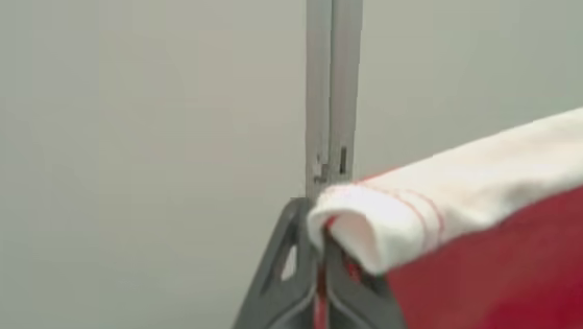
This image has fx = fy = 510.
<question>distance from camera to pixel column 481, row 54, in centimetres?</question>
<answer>64.2 centimetres, roughly.</answer>
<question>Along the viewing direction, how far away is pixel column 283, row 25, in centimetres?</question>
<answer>Maybe 51.8 centimetres.</answer>
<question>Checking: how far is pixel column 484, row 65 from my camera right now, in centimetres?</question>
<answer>Close to 64.8 centimetres.</answer>
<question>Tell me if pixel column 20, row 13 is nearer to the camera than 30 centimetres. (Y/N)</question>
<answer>N</answer>
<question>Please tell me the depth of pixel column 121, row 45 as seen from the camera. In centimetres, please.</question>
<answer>Close to 45.9 centimetres.</answer>
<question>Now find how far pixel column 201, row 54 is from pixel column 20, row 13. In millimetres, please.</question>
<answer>Estimated: 154 millimetres.</answer>
